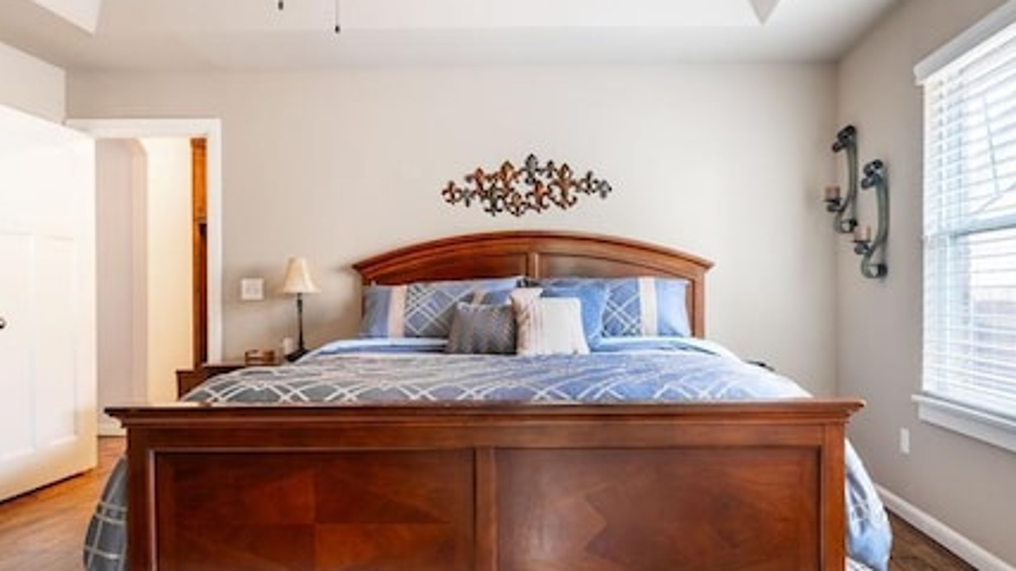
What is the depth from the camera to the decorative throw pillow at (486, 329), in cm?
294.9
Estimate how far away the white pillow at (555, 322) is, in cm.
290.6
